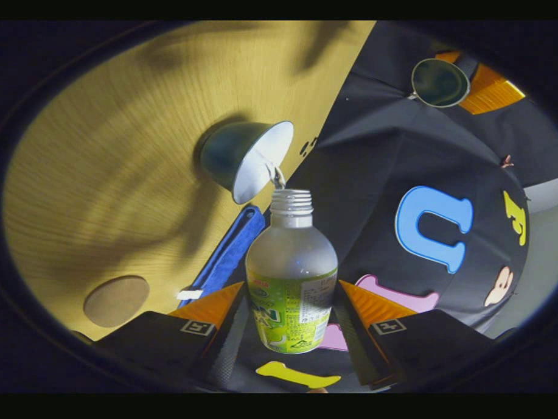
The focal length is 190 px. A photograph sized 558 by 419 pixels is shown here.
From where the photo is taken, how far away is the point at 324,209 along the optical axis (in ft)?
1.739

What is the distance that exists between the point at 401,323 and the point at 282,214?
0.104 m

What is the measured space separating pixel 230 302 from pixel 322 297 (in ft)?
0.203

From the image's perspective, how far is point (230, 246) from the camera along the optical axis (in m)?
0.365

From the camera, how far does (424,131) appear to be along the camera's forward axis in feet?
1.414

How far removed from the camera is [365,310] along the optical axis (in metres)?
0.084

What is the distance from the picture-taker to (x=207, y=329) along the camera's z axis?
6.5cm

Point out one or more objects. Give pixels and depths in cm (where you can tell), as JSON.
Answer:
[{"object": "round cork coaster", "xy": [115, 300]}, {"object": "wooden table", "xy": [101, 170]}, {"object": "lid", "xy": [439, 82]}, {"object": "folded blue towel", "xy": [229, 256], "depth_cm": 38.3}, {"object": "frosted water bottle", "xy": [291, 262]}, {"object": "teacup", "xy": [244, 160]}]

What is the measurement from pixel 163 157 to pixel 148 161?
0.054 feet

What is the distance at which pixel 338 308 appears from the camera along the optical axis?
0.110 m

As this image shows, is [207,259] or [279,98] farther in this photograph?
[207,259]

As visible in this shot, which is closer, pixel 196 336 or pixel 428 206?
pixel 196 336

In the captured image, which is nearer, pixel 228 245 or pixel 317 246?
pixel 317 246

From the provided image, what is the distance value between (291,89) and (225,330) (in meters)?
0.329

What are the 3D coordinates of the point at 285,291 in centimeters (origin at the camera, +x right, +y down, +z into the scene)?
(0.3, 5.6, 10.1)

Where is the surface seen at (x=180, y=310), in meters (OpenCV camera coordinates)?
(-0.063, 0.068, 0.083)

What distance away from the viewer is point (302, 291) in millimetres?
101

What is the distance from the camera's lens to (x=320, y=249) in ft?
0.366
